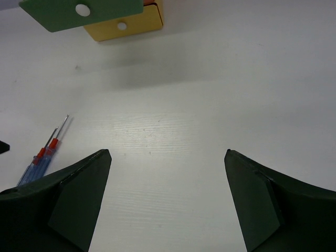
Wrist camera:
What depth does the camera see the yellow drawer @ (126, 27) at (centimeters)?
48.6 centimeters.
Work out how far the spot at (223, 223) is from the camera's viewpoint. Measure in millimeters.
335 millimeters.
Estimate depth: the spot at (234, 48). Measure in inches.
17.2 inches.
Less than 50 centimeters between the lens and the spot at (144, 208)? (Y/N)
Y.
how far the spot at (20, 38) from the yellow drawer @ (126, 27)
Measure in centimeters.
37.3 centimeters.
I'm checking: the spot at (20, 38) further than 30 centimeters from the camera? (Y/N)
Y.
